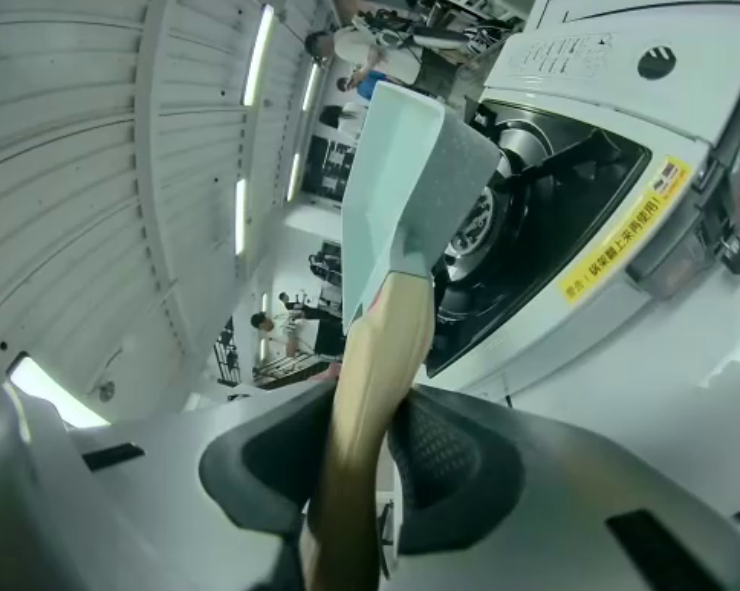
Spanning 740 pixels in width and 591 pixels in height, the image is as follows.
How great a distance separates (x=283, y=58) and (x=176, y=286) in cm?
419.9

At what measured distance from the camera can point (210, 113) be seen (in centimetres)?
193.7

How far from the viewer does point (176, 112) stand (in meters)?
1.445

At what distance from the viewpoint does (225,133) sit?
2422 mm

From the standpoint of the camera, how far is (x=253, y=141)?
2988 millimetres

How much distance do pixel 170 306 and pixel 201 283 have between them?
36.55 inches

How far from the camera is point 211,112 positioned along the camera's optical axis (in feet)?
6.389

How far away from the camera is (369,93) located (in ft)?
8.551

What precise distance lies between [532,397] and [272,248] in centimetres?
573.6

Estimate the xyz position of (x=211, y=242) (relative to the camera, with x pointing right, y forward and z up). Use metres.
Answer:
(-2.581, 3.227, 0.820)

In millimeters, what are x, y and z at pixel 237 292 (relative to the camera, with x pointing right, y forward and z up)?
(-2807, 4500, 17)

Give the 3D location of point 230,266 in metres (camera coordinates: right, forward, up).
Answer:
(-2.833, 4.197, 0.538)

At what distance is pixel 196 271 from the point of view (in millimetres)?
3017

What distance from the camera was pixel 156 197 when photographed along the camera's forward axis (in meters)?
1.544

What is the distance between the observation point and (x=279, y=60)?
8.454 ft
